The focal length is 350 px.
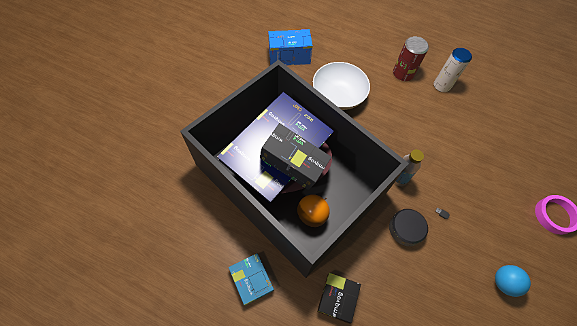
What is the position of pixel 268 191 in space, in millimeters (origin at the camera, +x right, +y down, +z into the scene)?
(-44, 63, 754)

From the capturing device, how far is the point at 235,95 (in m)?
0.81

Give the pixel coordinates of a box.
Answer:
[339, 298]

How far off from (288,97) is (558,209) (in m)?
0.74

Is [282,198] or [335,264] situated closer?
[335,264]

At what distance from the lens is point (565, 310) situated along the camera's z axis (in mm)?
779

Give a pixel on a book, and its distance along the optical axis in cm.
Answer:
(256, 136), 79.8 cm

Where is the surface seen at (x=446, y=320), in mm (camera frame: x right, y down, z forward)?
(345, 346, 762)

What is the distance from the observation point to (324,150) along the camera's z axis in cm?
87.8

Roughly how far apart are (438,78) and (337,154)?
393 millimetres

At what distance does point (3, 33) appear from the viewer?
1.10 m

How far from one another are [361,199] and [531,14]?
955 mm

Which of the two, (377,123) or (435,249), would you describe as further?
(377,123)

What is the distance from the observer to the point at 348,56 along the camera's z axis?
109.7 centimetres

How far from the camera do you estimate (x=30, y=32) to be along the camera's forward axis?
1.10m

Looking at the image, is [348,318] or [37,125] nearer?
[348,318]

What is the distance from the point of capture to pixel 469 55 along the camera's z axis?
934mm

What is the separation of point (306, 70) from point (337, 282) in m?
0.62

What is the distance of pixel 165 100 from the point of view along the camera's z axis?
1.00m
